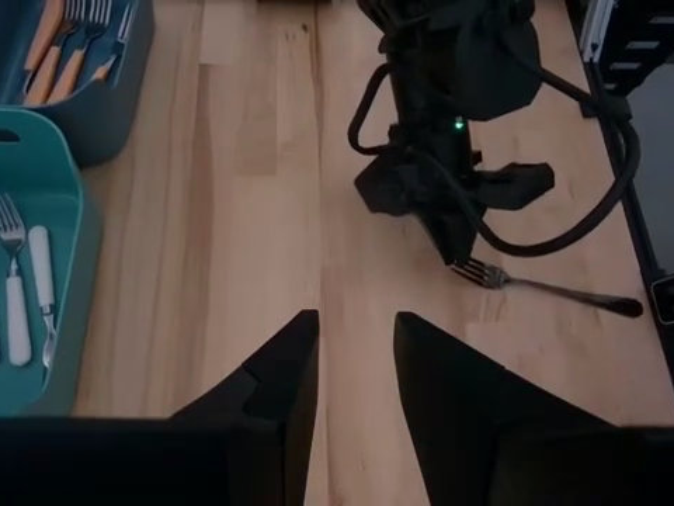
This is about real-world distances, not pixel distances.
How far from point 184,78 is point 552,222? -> 44.8 centimeters
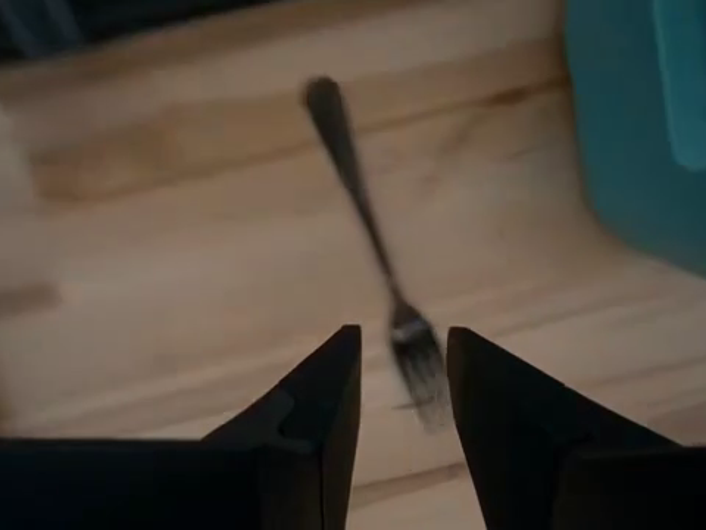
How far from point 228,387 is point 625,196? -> 19.8 centimeters
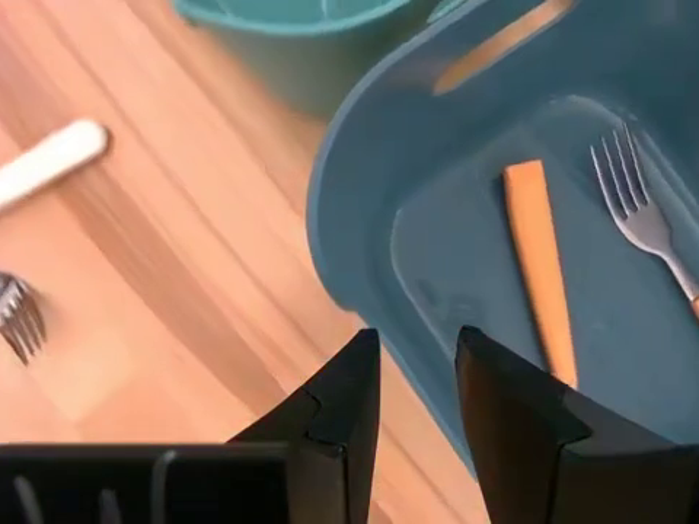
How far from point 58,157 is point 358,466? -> 23.6 centimeters
